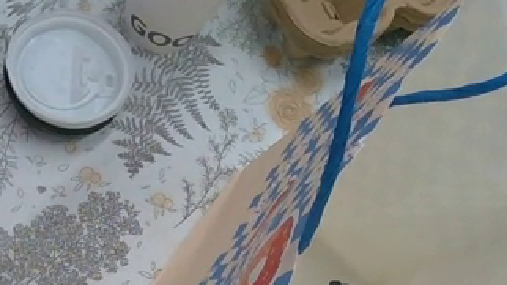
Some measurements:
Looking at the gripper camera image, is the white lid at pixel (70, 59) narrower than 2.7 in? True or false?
False
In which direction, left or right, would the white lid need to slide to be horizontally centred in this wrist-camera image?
right
